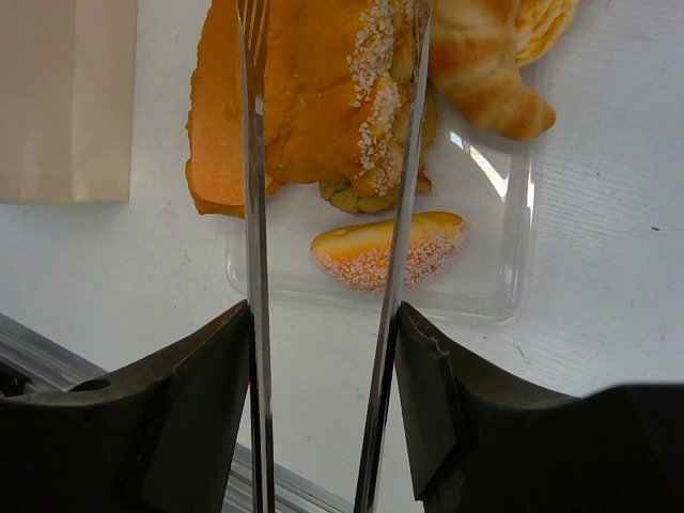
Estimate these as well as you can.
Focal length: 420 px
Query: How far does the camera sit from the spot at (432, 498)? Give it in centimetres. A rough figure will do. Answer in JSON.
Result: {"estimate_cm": 9}
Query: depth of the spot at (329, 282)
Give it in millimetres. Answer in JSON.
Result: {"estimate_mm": 358}
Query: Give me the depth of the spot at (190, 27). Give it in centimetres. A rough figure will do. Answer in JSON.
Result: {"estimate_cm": 38}
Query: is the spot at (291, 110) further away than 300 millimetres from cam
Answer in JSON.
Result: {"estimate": false}
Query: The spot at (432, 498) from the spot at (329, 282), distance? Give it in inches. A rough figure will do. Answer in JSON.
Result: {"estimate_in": 11}
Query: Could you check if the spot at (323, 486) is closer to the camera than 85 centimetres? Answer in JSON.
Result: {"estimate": true}
